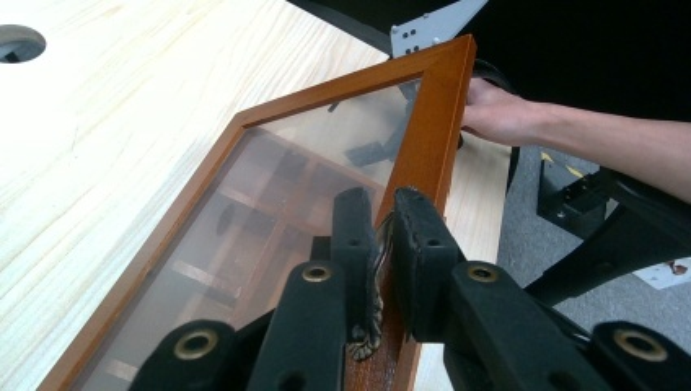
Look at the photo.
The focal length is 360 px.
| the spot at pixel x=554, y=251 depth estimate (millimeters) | 1444 |
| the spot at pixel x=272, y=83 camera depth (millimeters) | 396 |
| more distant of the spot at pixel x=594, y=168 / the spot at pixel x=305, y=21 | spot at pixel x=594, y=168 |
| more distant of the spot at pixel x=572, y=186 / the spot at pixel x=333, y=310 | spot at pixel x=572, y=186 |
